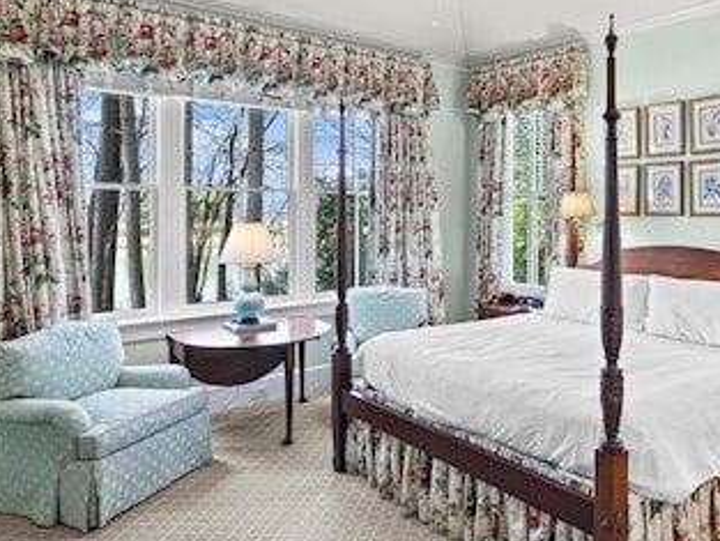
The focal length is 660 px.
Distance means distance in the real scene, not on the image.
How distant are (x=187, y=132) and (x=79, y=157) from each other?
82 centimetres

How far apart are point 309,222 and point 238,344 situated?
5.14ft

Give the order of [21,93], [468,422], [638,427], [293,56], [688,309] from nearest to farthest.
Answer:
[638,427] → [468,422] → [688,309] → [21,93] → [293,56]

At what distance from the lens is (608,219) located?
233 cm

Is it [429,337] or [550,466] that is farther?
[429,337]

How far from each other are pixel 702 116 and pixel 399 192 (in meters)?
2.61

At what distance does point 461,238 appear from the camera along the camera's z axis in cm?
630

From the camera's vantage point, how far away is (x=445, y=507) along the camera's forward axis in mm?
3179

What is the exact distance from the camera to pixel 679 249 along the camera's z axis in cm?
430

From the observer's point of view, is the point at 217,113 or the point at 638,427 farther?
the point at 217,113

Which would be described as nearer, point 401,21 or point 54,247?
point 54,247

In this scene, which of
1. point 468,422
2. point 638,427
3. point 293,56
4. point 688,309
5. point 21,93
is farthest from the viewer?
point 293,56

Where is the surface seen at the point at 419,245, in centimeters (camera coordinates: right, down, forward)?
(56, -23, 591)

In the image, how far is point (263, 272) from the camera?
558cm

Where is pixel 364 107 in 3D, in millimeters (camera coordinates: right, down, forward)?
(63, -1390, 5626)

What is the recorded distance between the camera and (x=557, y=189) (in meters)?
5.23

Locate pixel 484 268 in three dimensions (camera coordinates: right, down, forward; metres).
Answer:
(1.15, -0.02, 6.00)

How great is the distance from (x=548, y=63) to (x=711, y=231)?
6.51 ft

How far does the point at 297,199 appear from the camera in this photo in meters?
5.60

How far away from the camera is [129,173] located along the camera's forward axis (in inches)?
198

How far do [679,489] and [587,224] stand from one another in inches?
122

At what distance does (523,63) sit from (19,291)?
3.95 metres

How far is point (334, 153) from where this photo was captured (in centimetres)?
569
